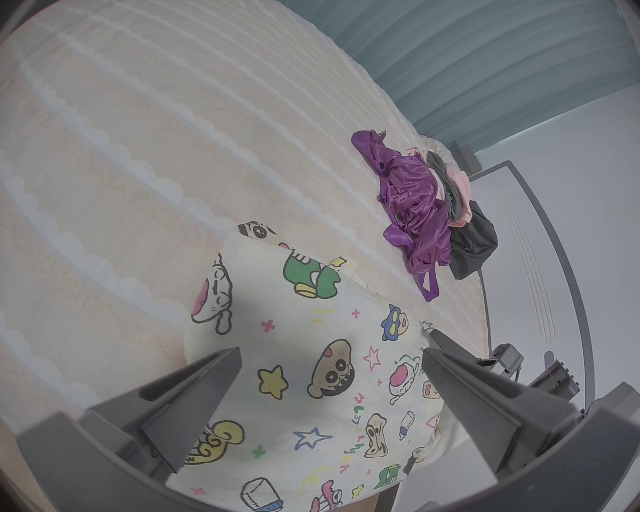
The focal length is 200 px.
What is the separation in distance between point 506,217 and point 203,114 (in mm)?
1295

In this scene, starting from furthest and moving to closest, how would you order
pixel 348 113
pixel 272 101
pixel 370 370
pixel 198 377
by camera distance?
pixel 348 113 > pixel 272 101 > pixel 370 370 > pixel 198 377

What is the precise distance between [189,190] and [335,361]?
174 mm

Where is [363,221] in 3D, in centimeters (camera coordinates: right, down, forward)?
(6.2, -4.9, 27.0)

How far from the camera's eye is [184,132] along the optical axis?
0.140 meters

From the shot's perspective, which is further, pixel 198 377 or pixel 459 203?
pixel 459 203

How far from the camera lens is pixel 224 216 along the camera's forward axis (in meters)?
0.148

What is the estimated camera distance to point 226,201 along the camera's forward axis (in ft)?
0.503

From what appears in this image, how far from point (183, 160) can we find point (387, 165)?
1.075 ft

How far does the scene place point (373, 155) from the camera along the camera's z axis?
336mm

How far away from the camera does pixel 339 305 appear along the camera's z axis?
14.7cm

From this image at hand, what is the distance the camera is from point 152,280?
0.103 metres

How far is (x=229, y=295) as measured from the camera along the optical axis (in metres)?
0.113

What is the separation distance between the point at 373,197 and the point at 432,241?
0.391 ft

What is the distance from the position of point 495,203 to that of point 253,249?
1.340 m

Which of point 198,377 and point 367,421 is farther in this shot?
point 367,421

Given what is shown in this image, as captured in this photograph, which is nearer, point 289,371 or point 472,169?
point 289,371

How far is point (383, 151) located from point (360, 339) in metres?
0.337

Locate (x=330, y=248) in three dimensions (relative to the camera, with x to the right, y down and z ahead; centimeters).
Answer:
(1.2, -0.9, 21.4)

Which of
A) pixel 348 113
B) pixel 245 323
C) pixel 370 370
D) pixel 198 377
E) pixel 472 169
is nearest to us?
pixel 198 377

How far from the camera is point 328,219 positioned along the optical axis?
0.736 feet

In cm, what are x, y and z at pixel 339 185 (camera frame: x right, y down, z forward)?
(2.7, -9.8, 26.0)

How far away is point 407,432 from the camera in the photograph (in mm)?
158
